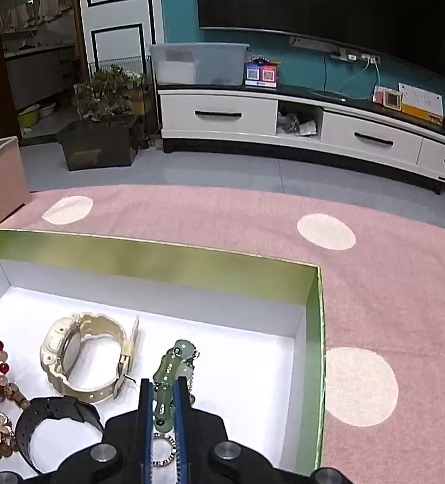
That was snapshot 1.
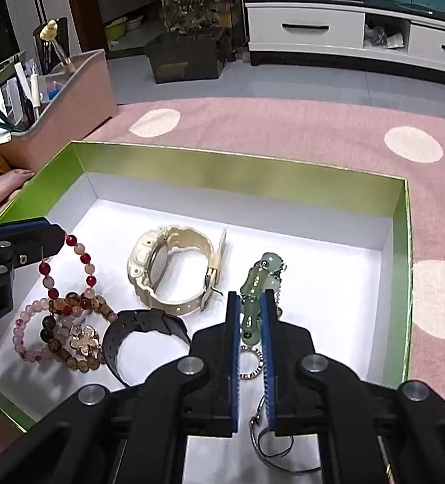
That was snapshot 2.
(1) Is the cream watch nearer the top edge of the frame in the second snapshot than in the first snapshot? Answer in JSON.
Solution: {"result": "yes"}
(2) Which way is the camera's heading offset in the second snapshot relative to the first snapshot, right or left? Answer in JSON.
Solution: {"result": "left"}
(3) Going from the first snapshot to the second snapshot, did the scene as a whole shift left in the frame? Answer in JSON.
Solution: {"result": "no"}
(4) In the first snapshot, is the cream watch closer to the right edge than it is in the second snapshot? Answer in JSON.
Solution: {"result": "no"}
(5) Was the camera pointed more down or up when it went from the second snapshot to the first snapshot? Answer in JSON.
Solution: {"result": "up"}
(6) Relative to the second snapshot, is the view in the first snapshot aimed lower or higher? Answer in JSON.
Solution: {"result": "higher"}
